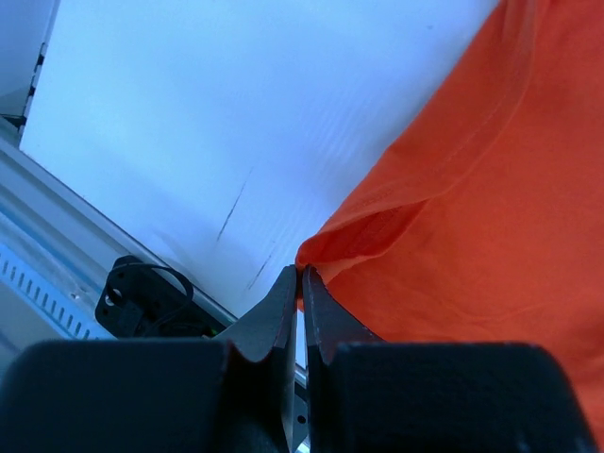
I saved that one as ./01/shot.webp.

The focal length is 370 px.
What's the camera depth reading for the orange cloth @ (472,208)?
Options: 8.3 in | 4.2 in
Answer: 8.3 in
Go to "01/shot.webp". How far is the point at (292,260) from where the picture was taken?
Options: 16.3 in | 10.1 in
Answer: 10.1 in
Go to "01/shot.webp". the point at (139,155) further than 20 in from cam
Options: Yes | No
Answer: No
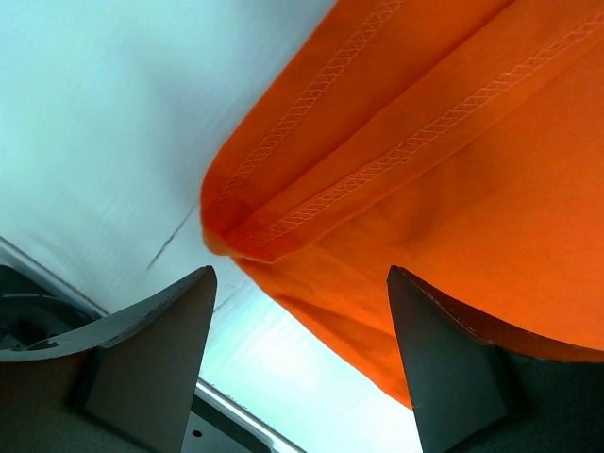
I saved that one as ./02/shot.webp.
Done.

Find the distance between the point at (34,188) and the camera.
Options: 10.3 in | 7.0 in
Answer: 7.0 in
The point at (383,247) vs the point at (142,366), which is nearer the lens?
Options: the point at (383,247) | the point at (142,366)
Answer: the point at (142,366)
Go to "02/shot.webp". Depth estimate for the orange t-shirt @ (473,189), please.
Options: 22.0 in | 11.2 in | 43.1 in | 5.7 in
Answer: 5.7 in
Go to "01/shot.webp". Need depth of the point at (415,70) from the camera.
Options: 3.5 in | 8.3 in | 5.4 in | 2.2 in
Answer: 8.3 in
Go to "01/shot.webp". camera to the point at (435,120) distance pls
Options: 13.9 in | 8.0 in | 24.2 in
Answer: 8.0 in
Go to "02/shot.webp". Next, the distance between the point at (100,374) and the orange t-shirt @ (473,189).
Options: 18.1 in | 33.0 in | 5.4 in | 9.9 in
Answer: 5.4 in
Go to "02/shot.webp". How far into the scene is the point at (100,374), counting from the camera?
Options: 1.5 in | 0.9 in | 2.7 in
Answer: 2.7 in
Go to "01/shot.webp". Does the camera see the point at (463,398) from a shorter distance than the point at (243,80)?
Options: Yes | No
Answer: Yes
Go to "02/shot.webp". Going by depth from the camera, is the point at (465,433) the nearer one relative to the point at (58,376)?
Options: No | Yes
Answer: No
